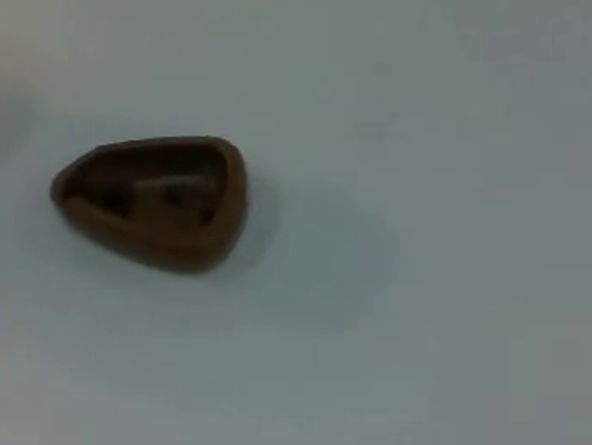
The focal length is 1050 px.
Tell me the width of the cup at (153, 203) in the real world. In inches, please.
To grasp the cup at (153, 203), the gripper must open about 3.6 in.
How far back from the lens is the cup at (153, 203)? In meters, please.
The estimated depth of the cup at (153, 203) from the camera is 0.521 m.
